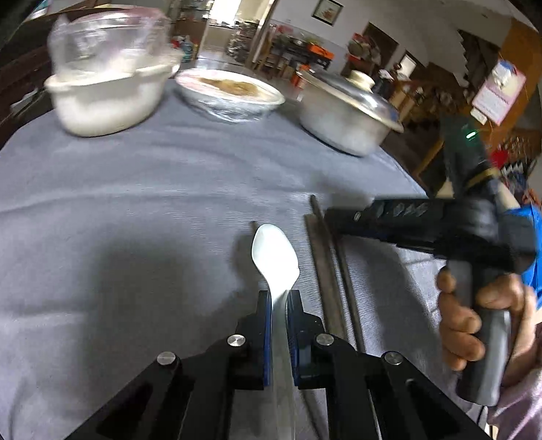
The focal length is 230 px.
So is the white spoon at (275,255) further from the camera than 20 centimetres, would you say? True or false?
False.

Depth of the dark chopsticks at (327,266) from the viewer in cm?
18.7 centimetres.

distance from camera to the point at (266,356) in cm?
6.8 centimetres.

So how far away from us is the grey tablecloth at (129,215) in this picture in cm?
15.3 centimetres.

